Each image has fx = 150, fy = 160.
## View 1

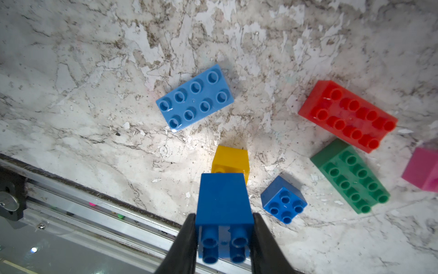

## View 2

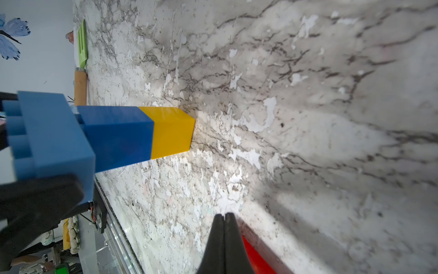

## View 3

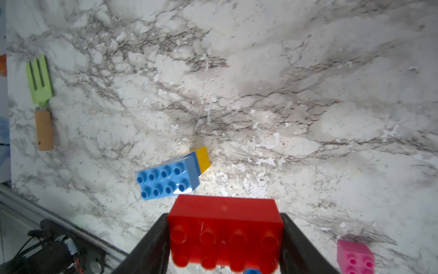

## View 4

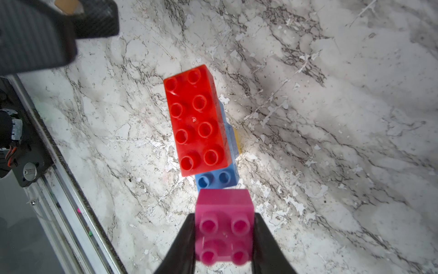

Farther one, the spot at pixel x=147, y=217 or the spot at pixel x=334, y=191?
The farther one is the spot at pixel x=147, y=217.
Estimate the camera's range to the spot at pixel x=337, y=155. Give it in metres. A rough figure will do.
Roughly 0.18 m from the viewpoint.
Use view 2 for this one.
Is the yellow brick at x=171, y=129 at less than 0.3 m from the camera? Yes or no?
Yes
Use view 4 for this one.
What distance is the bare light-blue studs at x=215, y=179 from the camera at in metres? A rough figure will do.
That's 0.10 m.
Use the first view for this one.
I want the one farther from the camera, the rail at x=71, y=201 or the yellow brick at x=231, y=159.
The rail is further.
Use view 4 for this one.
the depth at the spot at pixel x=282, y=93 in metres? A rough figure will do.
Somewhere near 0.20 m.
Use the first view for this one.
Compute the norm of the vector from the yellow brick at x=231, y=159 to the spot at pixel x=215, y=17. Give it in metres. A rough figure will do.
0.11 m
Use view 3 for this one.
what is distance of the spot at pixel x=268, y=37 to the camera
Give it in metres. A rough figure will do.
0.21 m.
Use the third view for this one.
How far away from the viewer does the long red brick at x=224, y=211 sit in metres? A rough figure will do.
That's 0.09 m.
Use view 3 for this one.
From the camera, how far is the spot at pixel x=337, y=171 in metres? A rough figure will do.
It's 0.20 m away.
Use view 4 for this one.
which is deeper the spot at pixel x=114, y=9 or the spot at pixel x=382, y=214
I'd go with the spot at pixel x=382, y=214.
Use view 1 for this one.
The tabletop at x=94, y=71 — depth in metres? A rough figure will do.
Close to 0.15 m.
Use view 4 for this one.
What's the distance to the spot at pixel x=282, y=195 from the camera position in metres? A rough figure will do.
Looks like 0.19 m.
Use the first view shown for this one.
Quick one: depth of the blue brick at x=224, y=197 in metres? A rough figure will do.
Approximately 0.09 m.
